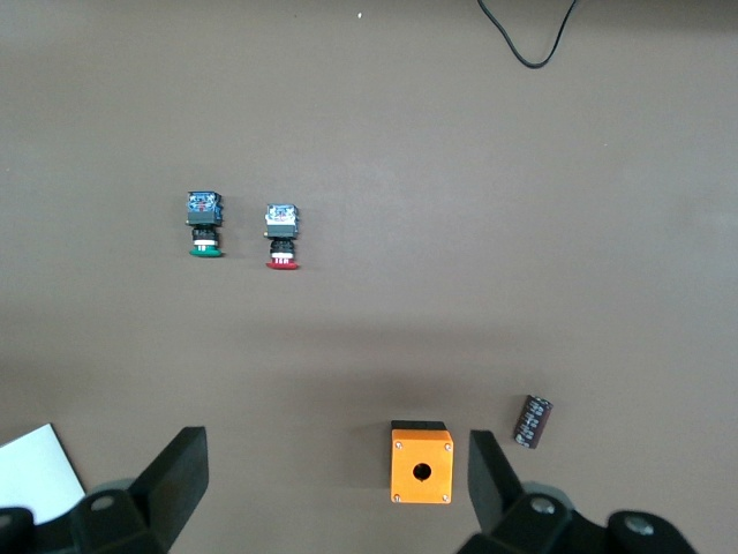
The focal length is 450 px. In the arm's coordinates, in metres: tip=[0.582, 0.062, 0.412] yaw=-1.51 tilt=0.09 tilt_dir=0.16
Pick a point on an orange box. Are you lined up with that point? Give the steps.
Orange box: at (421, 443)
Where the gripper would land: (363, 315)
Gap right in the picture: about 0.068 m
Gap up in the picture: about -0.151 m
Picture right, in the arm's axes = (cos(yaw), sin(yaw)) = (cos(-1.51), sin(-1.51)) = (0.061, -0.998)
Picture up, in the arm's axes = (-sin(yaw), cos(yaw)) = (0.998, 0.061)
Move = gap right * picture right + gap up * picture up = 0.068 * (0.061, -0.998) + (-0.151) * (0.998, 0.061) = (-0.147, -0.077) m
Goal = tip + move = (0.582, 0.062) + (-0.147, -0.077) = (0.435, -0.015) m
Distance to move = sqrt((-0.147)^2 + (-0.077)^2) = 0.166 m
Lined up (within 0.02 m)? 0.166 >= 0.02, so no
